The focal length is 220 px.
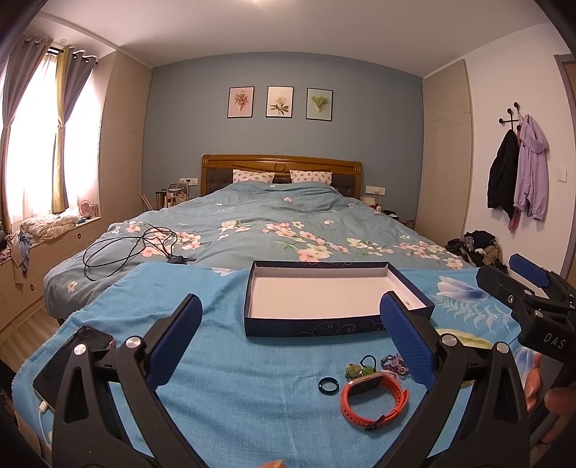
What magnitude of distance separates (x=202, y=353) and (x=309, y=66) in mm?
2815

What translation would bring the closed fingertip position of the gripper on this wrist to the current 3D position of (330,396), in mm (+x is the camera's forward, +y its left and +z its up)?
(51, -41, -136)

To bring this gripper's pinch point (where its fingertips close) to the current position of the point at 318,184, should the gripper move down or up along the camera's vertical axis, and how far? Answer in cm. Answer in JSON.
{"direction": "up", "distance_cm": 49.9}

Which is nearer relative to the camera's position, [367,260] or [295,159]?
[367,260]

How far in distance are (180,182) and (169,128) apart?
0.72 m

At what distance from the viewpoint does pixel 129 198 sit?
2.18 metres

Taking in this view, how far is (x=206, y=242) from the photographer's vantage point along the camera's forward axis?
0.85 metres

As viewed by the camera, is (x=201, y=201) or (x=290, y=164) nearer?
(x=201, y=201)

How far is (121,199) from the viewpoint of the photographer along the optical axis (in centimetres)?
203.0

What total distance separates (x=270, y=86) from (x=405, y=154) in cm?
180.8

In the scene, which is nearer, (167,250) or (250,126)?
(167,250)

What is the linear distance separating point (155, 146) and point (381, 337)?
118.66 inches

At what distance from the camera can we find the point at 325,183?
219.2 centimetres

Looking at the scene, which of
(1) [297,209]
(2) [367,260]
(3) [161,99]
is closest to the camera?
(2) [367,260]

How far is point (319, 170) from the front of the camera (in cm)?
231.3

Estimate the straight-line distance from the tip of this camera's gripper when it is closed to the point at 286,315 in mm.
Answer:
211

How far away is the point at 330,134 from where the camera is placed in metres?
2.31

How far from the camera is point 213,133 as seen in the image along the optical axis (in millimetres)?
2288

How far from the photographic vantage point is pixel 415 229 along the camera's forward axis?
2.59m

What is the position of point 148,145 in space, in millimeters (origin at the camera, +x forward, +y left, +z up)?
(2287, 1846, 1126)

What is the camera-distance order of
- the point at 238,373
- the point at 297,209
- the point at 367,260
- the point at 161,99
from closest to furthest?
1. the point at 238,373
2. the point at 367,260
3. the point at 297,209
4. the point at 161,99

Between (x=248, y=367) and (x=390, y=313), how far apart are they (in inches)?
7.60

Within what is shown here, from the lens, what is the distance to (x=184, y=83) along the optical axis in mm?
2088

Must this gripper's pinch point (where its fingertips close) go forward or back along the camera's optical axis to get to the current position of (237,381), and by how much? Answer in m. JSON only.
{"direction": "forward", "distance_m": 0.063}

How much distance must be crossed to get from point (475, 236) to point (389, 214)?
3.930 feet

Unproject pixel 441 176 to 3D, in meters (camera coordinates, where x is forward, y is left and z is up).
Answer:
(1.993, -1.671, 0.615)

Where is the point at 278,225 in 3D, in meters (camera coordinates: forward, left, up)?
(0.989, 0.055, 0.031)
